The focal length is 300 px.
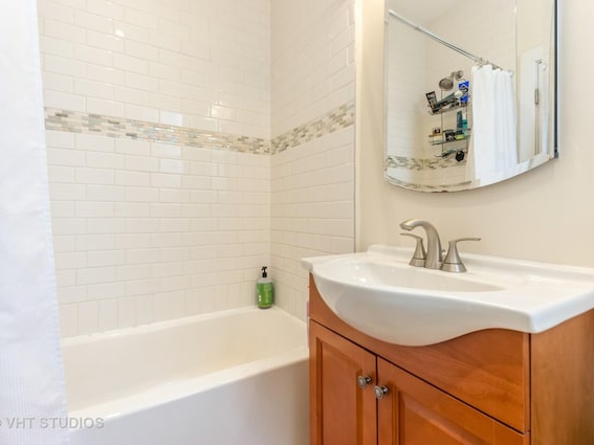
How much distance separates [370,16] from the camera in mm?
1214

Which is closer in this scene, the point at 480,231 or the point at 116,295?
the point at 480,231

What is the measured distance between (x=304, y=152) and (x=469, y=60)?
0.83 metres

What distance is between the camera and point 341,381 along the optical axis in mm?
866

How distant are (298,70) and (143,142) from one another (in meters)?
0.90

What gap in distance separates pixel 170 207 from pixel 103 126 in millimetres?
499

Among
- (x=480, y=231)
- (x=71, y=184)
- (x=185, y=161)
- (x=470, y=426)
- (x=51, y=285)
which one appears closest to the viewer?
(x=470, y=426)

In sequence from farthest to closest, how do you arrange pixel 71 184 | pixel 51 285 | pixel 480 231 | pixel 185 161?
1. pixel 185 161
2. pixel 71 184
3. pixel 480 231
4. pixel 51 285

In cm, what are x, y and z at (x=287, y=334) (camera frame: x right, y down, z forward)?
(-5, 61, 162)

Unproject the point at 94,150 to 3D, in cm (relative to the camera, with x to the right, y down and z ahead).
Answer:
(-99, -35, 143)

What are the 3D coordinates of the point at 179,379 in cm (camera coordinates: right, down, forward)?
(-62, 82, 155)

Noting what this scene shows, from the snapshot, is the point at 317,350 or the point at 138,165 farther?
the point at 138,165

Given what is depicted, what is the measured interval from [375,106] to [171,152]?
1.07 meters

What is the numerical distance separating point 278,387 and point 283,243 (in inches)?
31.5

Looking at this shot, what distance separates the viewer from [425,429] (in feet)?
2.06

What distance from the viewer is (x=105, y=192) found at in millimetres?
1453

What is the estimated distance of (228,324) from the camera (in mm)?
1726

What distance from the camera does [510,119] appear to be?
81 cm

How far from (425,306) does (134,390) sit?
1.54 meters

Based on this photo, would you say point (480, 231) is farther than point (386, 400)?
Yes

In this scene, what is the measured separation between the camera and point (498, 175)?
818mm

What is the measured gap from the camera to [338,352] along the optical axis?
2.87 feet

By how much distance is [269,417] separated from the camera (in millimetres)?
1122
